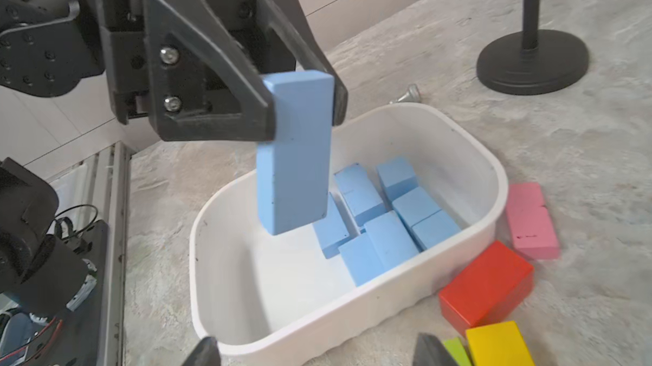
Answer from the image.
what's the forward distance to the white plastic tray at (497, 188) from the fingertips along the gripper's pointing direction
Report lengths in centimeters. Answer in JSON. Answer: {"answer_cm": 15.8}
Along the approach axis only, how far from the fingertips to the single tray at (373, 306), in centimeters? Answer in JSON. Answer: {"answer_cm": 11.6}
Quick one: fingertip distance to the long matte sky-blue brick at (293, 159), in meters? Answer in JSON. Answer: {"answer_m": 0.071}
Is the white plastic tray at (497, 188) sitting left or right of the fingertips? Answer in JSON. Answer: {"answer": "right"}
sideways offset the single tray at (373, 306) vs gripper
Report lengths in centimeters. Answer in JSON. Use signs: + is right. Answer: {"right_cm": 3.8}
